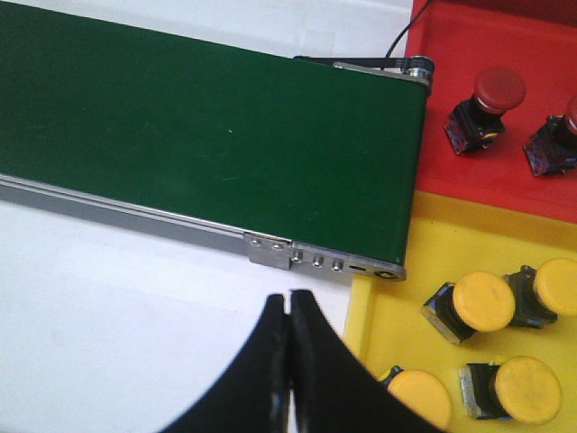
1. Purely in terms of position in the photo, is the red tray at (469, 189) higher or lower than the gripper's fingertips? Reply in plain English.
In the photo, the red tray at (469, 189) appears higher than the gripper's fingertips.
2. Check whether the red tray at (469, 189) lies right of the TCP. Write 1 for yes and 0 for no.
1
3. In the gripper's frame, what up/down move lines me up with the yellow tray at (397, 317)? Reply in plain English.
It's 0.133 m down in the gripper's frame.
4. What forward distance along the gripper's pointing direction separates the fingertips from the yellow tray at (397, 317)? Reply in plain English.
0.199 m ahead.
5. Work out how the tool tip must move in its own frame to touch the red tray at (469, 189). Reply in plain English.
Move 0.142 m right, 0.042 m down and 0.241 m forward.
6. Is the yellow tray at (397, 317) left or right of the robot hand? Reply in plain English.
Pretty sure it's right.
